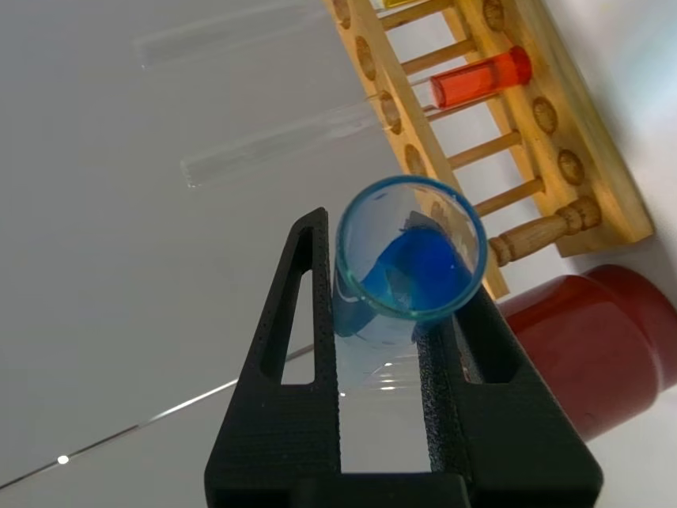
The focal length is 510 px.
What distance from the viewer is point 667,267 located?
24.7cm

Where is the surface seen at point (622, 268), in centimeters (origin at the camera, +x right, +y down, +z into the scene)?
(14.9, 0.8, 27.1)

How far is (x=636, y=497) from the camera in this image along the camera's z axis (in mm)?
370

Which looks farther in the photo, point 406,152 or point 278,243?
point 278,243

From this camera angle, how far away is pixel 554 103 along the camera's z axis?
25.1 cm

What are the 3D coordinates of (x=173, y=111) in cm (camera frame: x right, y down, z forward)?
(-14.5, -12.5, 44.3)

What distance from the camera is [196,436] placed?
16.42 inches

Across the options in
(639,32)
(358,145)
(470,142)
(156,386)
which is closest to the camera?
(639,32)

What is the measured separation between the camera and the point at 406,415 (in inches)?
17.36

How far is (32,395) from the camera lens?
0.405m

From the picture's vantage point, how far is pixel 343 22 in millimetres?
262

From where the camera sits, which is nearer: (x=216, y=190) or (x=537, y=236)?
(x=537, y=236)

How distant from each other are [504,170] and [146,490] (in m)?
0.370

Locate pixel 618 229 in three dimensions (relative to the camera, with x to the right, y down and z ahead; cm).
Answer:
(13.5, -1.2, 24.7)

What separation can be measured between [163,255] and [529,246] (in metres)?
0.301

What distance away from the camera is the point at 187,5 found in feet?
1.493

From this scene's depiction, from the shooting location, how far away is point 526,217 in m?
0.350

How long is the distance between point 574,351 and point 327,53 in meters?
0.345

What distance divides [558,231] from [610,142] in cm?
4.8

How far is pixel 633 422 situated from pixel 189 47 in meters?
0.453

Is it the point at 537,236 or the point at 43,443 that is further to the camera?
the point at 43,443

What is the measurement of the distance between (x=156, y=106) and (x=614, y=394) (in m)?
0.402

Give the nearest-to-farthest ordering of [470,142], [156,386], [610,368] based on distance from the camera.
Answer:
[610,368]
[470,142]
[156,386]
